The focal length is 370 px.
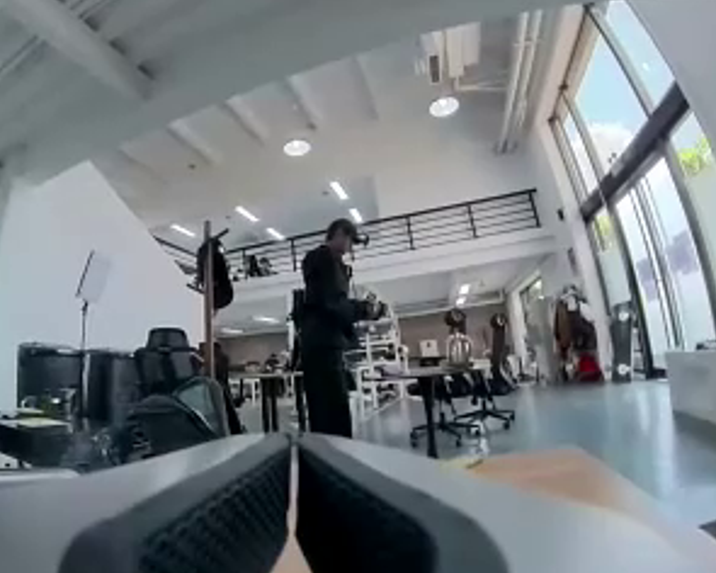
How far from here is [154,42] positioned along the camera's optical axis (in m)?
1.598

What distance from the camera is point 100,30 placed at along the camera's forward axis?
140.2 cm

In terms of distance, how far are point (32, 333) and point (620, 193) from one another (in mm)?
6781

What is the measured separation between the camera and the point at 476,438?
3.200 metres

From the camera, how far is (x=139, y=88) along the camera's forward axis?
5.743ft

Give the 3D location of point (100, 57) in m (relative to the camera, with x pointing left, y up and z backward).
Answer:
(1.362, 1.255, -1.450)

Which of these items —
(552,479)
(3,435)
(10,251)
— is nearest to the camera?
(552,479)

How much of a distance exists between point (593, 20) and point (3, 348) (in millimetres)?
7050

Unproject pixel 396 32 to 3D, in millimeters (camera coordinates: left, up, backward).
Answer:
(-239, 1273, -1626)

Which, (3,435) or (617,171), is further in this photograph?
(617,171)

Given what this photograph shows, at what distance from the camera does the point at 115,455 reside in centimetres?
148.1

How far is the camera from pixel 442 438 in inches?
128.97

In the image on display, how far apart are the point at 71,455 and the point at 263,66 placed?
2.145 meters

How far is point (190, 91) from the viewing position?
1.763 meters

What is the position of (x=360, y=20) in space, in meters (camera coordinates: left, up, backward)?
(-0.056, 1.317, -1.570)

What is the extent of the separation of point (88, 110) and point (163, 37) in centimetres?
82.8

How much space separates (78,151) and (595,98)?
235.05 inches

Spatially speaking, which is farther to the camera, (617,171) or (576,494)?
(617,171)

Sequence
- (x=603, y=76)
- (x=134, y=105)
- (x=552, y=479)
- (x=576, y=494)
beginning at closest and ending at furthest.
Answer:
(x=576, y=494), (x=552, y=479), (x=134, y=105), (x=603, y=76)

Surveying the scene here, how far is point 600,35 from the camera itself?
364.9 centimetres

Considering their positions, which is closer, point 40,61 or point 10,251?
point 40,61

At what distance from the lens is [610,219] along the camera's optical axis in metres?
4.650

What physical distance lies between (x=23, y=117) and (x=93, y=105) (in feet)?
2.076
